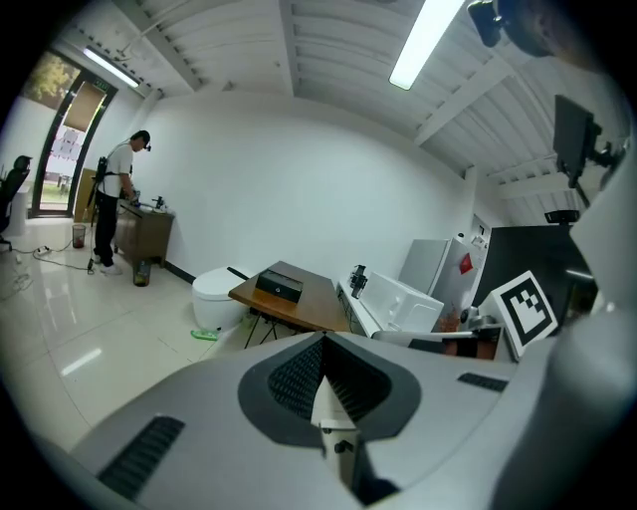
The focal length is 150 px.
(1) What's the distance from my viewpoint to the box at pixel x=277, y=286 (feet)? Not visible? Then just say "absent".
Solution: 2.4 feet
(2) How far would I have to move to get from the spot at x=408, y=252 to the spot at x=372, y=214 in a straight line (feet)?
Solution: 2.0 feet
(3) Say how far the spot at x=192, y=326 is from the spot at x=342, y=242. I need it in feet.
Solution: 5.4 feet
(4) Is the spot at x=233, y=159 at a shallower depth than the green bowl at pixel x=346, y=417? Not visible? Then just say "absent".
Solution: absent
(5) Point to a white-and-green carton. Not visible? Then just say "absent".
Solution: absent
